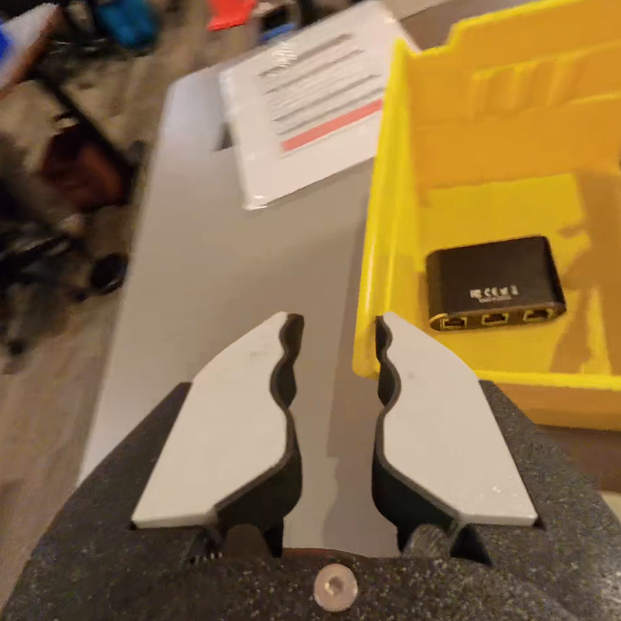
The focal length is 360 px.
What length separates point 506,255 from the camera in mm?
217

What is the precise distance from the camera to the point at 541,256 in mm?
208

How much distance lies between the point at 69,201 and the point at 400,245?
8.400ft

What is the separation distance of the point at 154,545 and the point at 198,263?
12.23 inches

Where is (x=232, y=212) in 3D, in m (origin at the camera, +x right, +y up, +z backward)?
(-0.074, 0.093, -0.369)

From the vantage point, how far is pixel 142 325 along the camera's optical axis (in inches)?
13.01

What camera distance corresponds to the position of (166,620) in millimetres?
44

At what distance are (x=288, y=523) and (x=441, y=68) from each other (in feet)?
0.944

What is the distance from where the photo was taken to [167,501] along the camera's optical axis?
6.4cm

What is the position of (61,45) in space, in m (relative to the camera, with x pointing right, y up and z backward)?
(-2.186, 2.326, -3.644)

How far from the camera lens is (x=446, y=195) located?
0.280 meters

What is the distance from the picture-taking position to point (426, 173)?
0.278 meters

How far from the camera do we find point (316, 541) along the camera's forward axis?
7.54 inches

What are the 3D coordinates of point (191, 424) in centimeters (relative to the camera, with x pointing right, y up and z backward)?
(-2.6, -2.6, -8.0)

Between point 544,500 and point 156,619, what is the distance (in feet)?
0.212

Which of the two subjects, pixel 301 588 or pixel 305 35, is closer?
pixel 301 588

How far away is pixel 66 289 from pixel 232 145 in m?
1.903

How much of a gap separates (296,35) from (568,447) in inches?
22.21

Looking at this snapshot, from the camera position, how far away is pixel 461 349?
21.6 cm

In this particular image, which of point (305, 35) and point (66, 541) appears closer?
point (66, 541)
